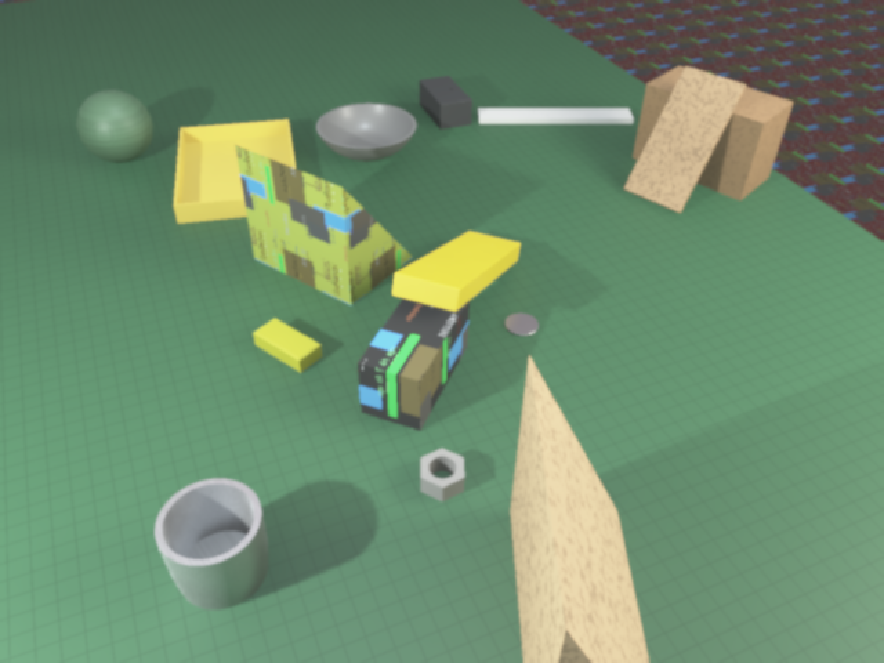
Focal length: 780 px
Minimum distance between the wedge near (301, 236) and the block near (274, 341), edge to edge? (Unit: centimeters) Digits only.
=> 5
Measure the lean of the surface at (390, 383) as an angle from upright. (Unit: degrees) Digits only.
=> 0
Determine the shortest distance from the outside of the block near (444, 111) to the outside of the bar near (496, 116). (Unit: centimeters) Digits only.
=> 1
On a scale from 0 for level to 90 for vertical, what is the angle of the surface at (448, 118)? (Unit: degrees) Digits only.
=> 90
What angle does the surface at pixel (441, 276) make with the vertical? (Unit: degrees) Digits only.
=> 69
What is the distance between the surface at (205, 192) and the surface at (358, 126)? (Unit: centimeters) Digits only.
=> 18
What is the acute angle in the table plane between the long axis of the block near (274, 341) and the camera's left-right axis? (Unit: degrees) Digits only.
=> 38
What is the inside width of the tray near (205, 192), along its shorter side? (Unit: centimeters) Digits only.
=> 10
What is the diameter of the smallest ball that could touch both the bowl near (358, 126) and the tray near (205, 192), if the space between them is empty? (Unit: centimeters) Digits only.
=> 3
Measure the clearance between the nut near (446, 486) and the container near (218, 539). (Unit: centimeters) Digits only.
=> 9
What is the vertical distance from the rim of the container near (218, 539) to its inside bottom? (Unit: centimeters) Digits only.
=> 4
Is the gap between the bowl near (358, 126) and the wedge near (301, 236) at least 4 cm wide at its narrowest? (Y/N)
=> Y
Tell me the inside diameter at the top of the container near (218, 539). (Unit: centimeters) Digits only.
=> 5
